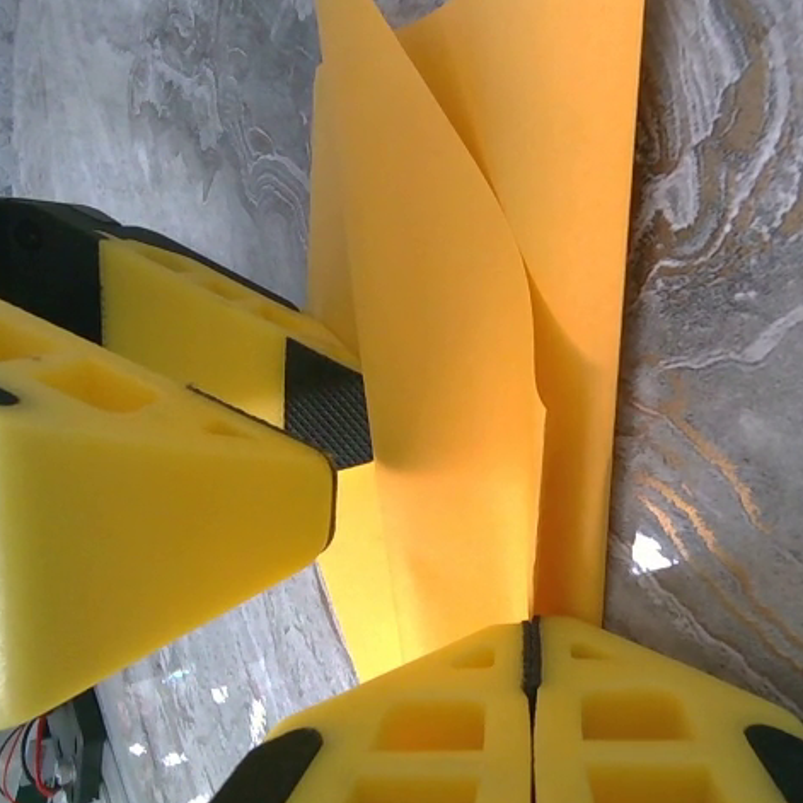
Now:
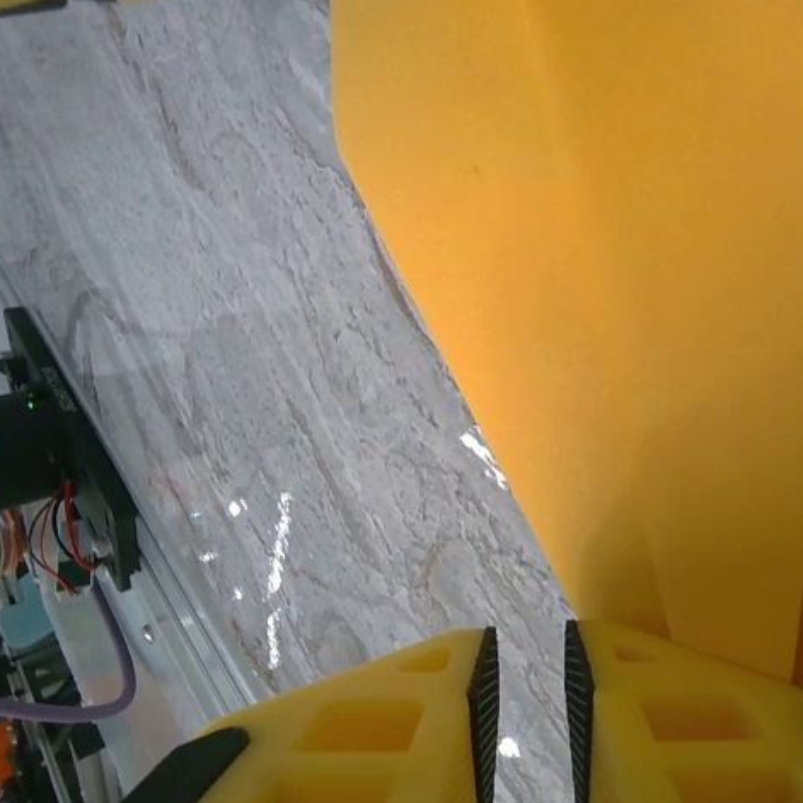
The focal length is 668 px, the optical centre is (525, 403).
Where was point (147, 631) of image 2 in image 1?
out of view
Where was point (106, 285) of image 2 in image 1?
hidden
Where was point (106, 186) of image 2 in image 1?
hidden
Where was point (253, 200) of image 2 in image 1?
hidden
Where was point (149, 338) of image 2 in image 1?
hidden
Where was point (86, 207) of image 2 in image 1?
hidden
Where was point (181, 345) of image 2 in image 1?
hidden
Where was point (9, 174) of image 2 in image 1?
hidden
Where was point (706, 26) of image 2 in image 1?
[487, 523]
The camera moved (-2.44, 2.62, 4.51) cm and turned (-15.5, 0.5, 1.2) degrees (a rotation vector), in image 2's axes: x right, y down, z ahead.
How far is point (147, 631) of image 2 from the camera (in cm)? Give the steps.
Match in image 1: out of view, so can't triangulate
Estimated depth ≈ 35.4 cm
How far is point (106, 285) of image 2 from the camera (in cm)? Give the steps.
Match in image 1: hidden, so can't triangulate
Estimated depth ≈ 25.6 cm
